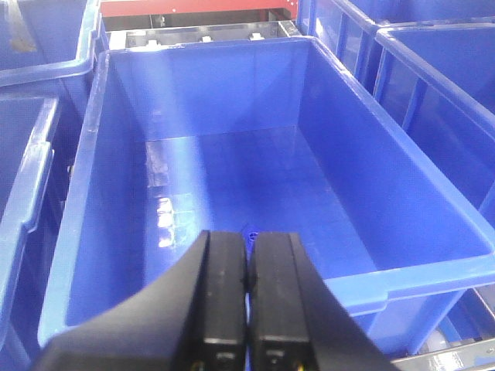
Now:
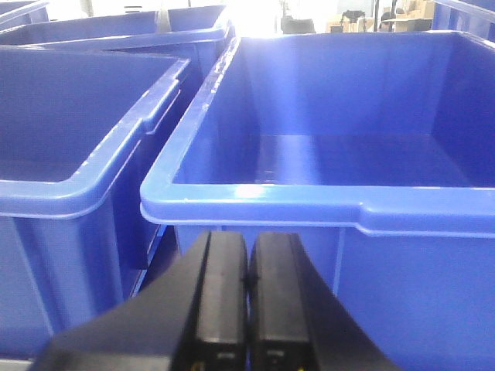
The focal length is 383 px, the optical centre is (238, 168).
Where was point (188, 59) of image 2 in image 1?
[55, 100]
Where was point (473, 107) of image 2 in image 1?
[325, 114]
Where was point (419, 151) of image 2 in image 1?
[287, 145]
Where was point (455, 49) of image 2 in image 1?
[309, 55]
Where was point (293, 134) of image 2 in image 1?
[178, 137]
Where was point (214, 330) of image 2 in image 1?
moved
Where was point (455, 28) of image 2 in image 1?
[316, 1]
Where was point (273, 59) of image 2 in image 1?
[147, 72]
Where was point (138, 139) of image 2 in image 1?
[22, 246]
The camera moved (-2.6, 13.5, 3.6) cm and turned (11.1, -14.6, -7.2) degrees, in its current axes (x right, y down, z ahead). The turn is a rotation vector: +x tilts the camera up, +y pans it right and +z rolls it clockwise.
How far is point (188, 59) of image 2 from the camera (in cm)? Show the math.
Match in image 1: (55, 100)
Lens distortion: small
Without the rotation = (55, 100) rotated by (-11.1, 14.6, 7.2) degrees = (171, 163)
Shift in y = 163 - 59 = 104 px
Pixels from centre = 163 - 168 = -5 px
Depth = (focal length * move down - pixels from centre * move ahead) / shift = (383 * 13.5 - (-5) * 3.6) / 104 = (5170.5 - (-18)) / 104 = 5188.5 / 104 = 49.9 cm
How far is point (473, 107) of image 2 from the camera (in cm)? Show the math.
Match in image 1: (325, 114)
Lens distortion: small
Without the rotation = (325, 114) rotated by (-11.1, 14.6, 7.2) degrees = (438, 206)
Shift in y = 206 - 107 = 99 px
Pixels from centre = 206 - 168 = 38 px
Depth = (focal length * move down - pixels from centre * move ahead) / shift = (383 * 13.5 - 38 * 3.6) / 99 = (5170.5 - 136.8) / 99 = 5033.7 / 99 = 50.8 cm
